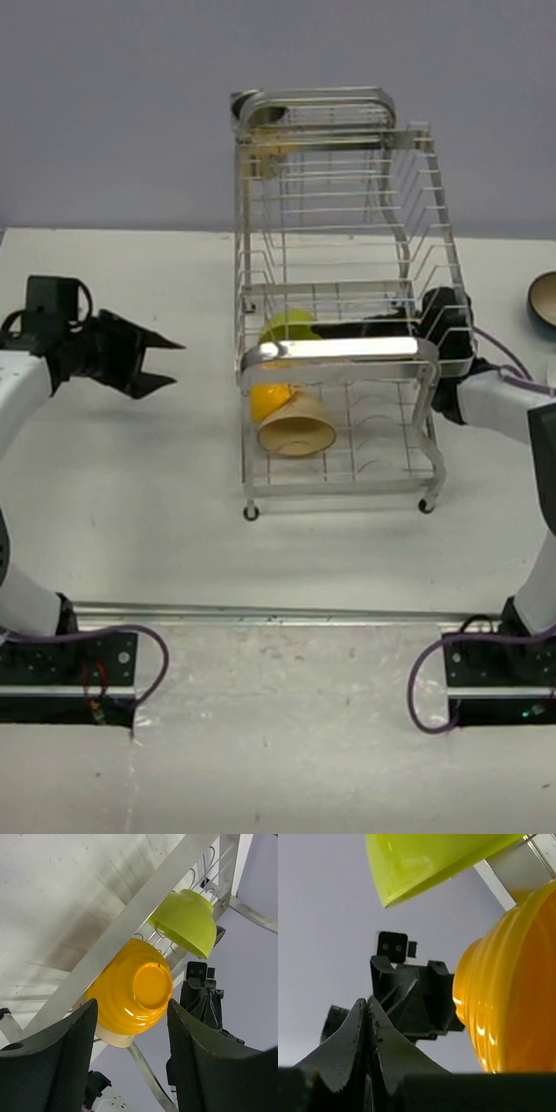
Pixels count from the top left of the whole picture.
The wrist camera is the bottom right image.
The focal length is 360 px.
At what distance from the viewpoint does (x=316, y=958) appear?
76.9 centimetres

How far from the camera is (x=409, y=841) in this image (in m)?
0.137

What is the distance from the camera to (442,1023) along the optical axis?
39.5cm

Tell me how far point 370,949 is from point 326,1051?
2.250ft

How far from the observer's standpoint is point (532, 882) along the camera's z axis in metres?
0.244

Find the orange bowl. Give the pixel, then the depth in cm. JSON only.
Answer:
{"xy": [530, 982], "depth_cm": 23.8}

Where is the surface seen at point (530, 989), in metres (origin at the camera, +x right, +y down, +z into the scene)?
(0.071, 0.010, 0.238)

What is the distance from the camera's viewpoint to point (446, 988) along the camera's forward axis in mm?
384

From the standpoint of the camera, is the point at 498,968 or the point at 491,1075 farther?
the point at 498,968

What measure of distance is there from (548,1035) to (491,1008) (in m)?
0.089

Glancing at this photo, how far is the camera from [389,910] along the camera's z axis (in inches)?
29.46

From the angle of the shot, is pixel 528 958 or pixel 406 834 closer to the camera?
pixel 406 834

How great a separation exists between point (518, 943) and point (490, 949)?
18mm

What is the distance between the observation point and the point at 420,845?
0.135 metres

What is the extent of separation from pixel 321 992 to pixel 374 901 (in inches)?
9.16

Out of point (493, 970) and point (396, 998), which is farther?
point (396, 998)

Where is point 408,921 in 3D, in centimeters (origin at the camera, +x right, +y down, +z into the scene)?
(-1.9, -10.9, 75.4)

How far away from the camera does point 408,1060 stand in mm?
85
